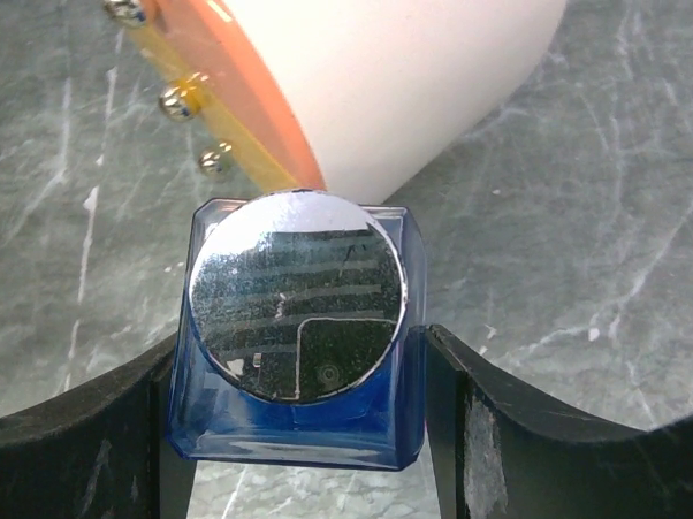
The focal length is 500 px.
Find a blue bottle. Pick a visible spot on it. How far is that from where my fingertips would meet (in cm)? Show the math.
Where the fingertips would meet: at (317, 336), depth ≈ 14.9 cm
Blue bottle: at (298, 371), depth ≈ 9.4 cm
Forward = object depth − fingertip depth = 9.4 − 14.9 = -5.5 cm
Right of the fingertips ≈ -0.2 cm
Down from the fingertips ≈ 0.0 cm
Total distance = √(forward² + right² + down²) = √((-5.5)² + (-0.2)² + 0.0²) = 5.5 cm
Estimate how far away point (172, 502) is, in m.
0.111
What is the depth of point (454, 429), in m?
0.107
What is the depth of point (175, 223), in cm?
40.9
